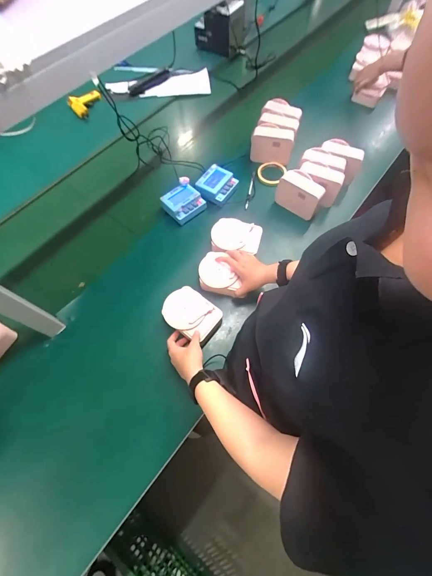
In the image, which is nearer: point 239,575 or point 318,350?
point 318,350

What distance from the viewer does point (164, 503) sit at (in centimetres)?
103.6

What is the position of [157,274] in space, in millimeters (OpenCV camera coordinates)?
(-173, -38, 784)

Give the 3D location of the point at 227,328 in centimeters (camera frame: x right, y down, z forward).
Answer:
(3.0, 10.1, 66.7)

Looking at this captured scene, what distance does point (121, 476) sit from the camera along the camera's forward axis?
55.0 cm

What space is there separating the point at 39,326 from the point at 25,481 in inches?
12.24

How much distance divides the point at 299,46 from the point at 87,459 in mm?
1724

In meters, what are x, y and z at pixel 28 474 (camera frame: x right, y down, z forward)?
(-0.382, 0.379, 0.543)

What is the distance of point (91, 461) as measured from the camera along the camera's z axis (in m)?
0.549

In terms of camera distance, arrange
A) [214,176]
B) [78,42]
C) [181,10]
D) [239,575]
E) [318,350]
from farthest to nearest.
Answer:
[239,575] > [214,176] > [181,10] > [78,42] > [318,350]

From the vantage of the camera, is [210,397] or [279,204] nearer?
[210,397]

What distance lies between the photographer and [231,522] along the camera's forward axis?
3.509 feet

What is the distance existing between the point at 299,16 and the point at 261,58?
0.596 meters

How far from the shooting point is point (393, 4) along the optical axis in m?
1.225

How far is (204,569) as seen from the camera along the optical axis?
1.019m

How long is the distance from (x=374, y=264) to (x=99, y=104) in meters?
1.287

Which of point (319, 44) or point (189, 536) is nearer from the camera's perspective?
point (189, 536)

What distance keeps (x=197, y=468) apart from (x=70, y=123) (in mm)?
1568

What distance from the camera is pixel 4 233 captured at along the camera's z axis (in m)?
0.863

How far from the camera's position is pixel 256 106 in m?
1.126

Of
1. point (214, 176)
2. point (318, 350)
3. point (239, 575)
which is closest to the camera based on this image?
point (318, 350)

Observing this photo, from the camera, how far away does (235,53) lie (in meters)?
1.178

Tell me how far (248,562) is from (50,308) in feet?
3.903
